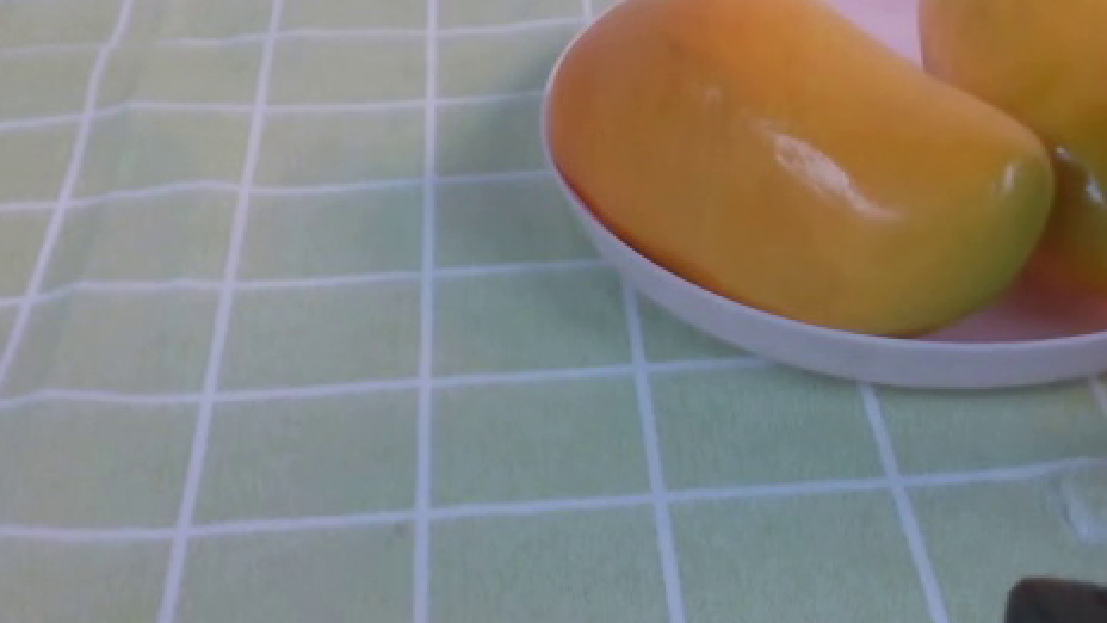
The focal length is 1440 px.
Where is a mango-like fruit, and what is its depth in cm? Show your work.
Position in the image: (755, 142)
Edges: (713, 289), (871, 36)
Apparent span = sqrt((871 - 713)^2 + (289 - 36)^2) = 298 px
True span: about 6.3 cm
Distance from the camera = focal length * true span / apparent span = 1440 * 6.3 / 298 = 30.4 cm
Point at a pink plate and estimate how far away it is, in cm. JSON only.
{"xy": [1031, 337], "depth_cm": 31.4}
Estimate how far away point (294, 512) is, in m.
0.295
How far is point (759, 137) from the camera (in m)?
0.291
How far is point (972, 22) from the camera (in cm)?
32.5
